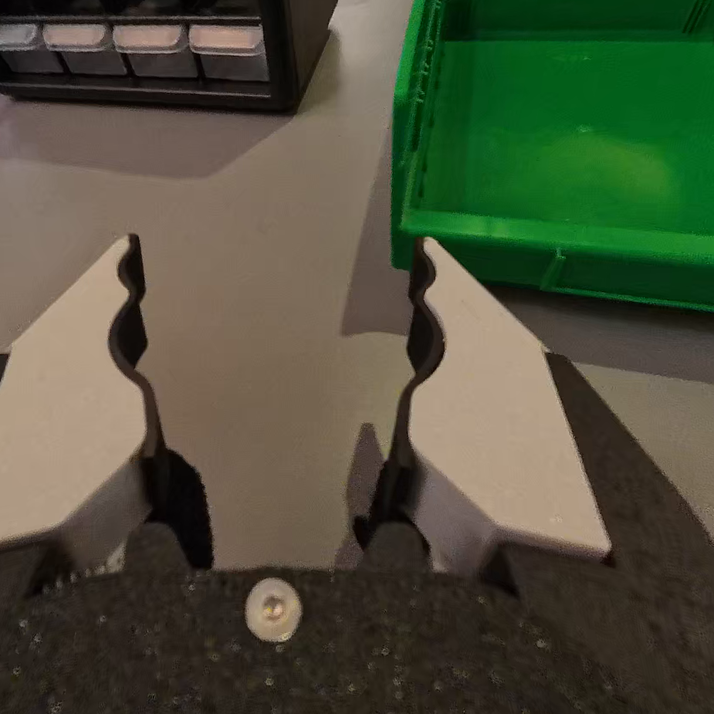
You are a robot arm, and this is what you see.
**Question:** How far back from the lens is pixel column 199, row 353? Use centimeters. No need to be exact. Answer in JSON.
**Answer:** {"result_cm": 22}

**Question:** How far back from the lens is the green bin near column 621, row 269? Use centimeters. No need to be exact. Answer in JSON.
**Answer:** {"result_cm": 20}

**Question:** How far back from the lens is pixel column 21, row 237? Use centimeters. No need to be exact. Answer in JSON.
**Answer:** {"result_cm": 26}

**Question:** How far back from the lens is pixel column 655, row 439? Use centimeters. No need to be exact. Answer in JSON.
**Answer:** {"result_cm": 21}

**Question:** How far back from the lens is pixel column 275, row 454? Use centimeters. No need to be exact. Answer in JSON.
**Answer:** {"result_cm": 20}

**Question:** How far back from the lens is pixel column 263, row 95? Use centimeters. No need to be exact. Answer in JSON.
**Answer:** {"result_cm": 30}

